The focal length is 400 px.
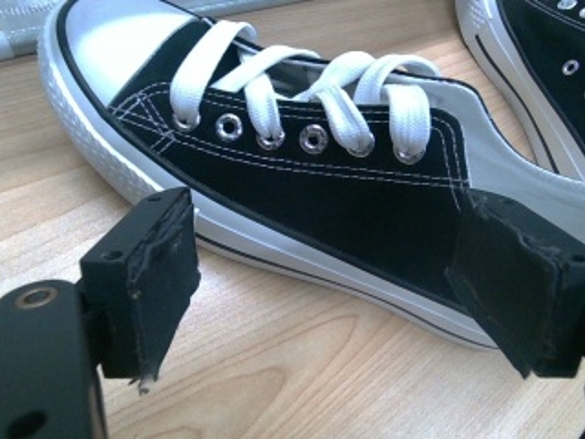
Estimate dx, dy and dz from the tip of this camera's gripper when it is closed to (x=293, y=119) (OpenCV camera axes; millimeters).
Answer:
(-7, -29, 25)

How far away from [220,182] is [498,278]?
95 millimetres

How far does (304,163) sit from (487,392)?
0.436 feet

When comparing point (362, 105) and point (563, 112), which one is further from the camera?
point (563, 112)

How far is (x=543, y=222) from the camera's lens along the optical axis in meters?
0.082

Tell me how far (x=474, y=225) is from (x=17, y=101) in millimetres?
192

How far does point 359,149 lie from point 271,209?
0.126 feet

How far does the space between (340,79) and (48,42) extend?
0.361 feet

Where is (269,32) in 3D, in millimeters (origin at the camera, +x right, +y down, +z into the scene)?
(-14, -114, 241)

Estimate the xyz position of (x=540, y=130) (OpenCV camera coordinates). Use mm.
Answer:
(159, -57, 249)

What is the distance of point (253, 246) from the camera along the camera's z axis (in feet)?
0.496

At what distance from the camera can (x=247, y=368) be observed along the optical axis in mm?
152

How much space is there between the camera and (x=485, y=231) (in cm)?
8.9

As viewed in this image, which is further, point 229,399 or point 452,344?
point 452,344

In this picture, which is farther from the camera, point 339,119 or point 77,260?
point 77,260

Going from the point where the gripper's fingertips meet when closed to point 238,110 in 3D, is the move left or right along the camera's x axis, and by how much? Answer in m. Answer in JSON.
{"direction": "left", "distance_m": 0.025}

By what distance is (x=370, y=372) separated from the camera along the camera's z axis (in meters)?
0.164

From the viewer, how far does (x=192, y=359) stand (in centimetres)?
14.9

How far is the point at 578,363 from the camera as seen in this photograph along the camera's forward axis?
0.072 m

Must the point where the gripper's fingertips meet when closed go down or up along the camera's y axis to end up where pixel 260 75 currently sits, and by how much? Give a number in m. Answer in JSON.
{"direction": "up", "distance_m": 0.046}

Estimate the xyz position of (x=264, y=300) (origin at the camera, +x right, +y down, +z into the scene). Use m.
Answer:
(-0.012, 0.034, 0.166)

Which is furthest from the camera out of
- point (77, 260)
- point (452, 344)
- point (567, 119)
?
point (567, 119)

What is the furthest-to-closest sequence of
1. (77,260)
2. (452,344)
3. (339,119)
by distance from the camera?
1. (452,344)
2. (77,260)
3. (339,119)

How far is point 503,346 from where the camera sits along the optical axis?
0.084m

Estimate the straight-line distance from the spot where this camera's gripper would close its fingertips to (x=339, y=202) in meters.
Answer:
0.034

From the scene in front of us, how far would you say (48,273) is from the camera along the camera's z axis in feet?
0.489

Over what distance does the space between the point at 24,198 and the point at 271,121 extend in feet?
0.347
